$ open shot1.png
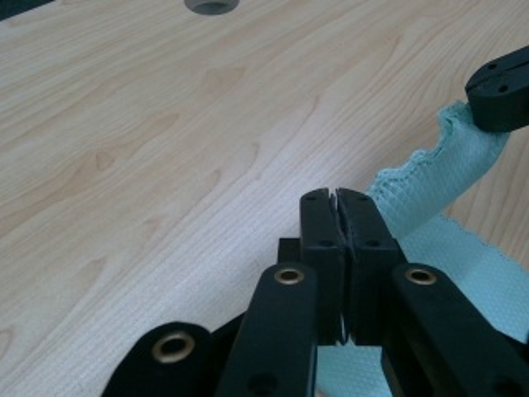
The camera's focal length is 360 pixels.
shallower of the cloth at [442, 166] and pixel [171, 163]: The cloth at [442, 166].
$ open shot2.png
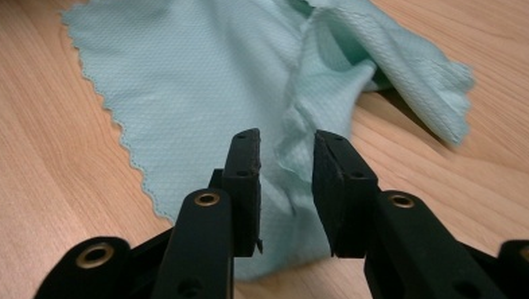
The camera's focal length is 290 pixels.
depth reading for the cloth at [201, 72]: 17 cm.
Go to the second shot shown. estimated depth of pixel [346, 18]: 14 cm.
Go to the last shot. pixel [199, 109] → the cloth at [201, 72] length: 3 cm.
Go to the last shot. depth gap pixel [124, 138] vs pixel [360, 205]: 7 cm.
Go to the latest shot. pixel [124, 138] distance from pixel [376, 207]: 12 cm.
